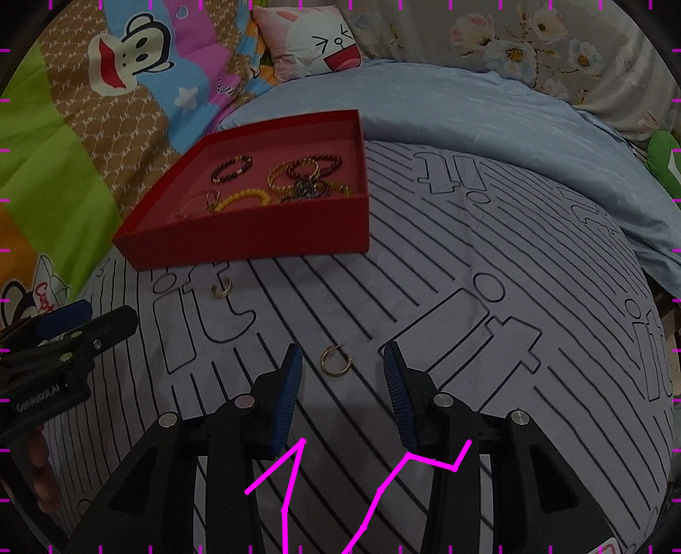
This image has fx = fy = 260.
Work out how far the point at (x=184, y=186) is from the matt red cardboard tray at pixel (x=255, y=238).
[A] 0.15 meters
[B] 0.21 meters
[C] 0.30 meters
[B]

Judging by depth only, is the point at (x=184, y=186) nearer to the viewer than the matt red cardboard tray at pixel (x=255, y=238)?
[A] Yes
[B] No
[B]

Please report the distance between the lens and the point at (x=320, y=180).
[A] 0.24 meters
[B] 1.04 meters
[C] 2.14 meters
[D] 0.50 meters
[A]

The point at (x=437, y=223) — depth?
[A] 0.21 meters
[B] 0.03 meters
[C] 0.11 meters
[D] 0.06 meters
[A]

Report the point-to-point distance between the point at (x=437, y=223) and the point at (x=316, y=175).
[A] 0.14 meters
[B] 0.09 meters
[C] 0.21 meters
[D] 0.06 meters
[A]

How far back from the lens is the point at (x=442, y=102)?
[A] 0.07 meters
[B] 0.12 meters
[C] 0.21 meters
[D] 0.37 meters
[D]

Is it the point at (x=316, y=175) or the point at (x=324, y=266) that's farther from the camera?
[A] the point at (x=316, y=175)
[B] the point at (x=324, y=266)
[A]

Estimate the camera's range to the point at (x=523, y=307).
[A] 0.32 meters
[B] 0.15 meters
[B]

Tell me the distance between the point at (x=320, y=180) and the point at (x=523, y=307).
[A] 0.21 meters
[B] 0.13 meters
[A]

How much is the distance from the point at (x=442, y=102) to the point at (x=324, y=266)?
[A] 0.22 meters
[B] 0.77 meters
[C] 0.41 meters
[C]

